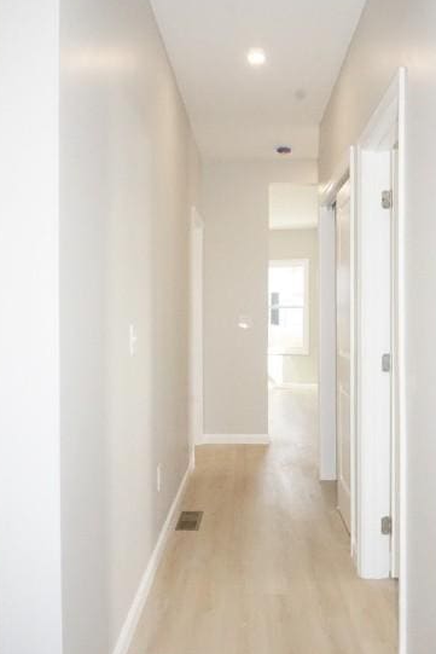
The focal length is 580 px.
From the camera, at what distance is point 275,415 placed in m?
7.24

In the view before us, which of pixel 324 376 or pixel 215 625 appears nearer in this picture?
pixel 215 625

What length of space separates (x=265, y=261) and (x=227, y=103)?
6.17ft

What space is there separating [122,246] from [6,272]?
0.73 m

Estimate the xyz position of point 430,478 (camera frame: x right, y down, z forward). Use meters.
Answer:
(0.64, 0.45, 1.70)

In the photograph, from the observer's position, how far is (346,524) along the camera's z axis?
337 cm

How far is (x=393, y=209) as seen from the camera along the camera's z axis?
2.60m

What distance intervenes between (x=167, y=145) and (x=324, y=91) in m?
1.21

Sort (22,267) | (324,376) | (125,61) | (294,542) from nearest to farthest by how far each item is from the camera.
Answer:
(22,267)
(125,61)
(294,542)
(324,376)

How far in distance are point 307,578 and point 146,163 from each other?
2101 millimetres

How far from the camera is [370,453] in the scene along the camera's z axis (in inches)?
107

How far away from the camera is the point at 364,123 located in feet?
8.61

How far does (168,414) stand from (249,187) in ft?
9.90

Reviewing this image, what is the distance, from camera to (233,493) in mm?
4071

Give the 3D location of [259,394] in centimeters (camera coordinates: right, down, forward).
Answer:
(40, 66, 558)

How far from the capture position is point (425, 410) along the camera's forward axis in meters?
1.74

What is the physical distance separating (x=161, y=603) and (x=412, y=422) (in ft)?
4.70

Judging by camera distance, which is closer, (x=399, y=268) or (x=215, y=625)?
(x=399, y=268)

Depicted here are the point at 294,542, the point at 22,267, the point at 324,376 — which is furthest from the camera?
the point at 324,376

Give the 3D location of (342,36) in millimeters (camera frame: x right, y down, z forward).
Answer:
(663, -1545, 3005)

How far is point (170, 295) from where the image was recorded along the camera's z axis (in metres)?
3.45

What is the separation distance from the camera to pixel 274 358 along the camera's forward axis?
33.5ft

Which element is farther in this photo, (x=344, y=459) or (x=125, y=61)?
(x=344, y=459)
